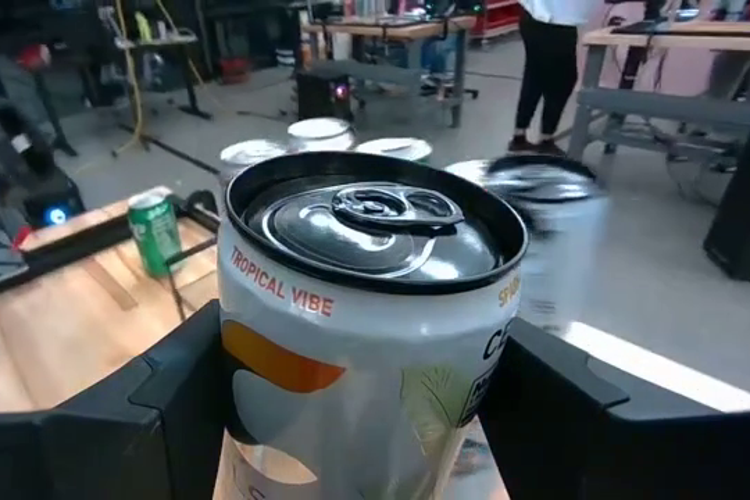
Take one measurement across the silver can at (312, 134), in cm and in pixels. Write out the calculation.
Physical size ~ 5.8 cm
Edges: (288, 134), (353, 134)
Apparent size = 353 - 288 = 65 px
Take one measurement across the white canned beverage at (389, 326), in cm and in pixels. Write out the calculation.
Physical size ~ 4.8 cm
Edges: (221, 326), (507, 326)
Apparent size = 507 - 221 = 286 px
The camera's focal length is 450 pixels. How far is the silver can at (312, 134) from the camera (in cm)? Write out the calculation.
Depth = focal length * physical size / apparent size = 450 * 5.8 / 65 = 40.2 cm
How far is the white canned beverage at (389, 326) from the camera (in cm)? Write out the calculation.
Depth = focal length * physical size / apparent size = 450 * 4.8 / 286 = 7.6 cm
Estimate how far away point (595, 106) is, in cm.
242.7
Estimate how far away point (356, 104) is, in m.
3.709
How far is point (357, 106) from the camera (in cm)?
370.8
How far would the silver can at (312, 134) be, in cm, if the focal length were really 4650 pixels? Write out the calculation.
Depth = focal length * physical size / apparent size = 4650 * 5.8 / 65 = 414.9 cm
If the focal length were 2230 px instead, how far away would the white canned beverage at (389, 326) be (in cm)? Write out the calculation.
Depth = focal length * physical size / apparent size = 2230 * 4.8 / 286 = 37.4 cm
